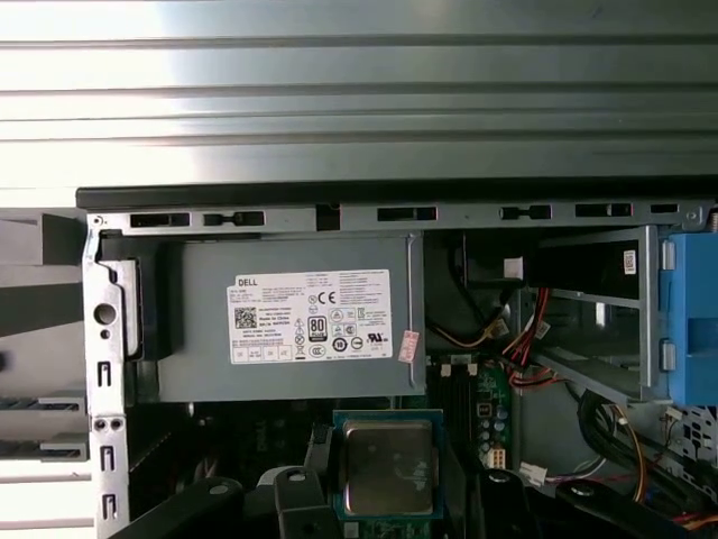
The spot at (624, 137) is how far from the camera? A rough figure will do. 37 cm or so.
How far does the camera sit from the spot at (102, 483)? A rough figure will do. That's 20 cm.
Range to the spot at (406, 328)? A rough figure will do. Its depth is about 21 cm.
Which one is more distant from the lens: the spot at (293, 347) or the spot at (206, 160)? It would be the spot at (206, 160).
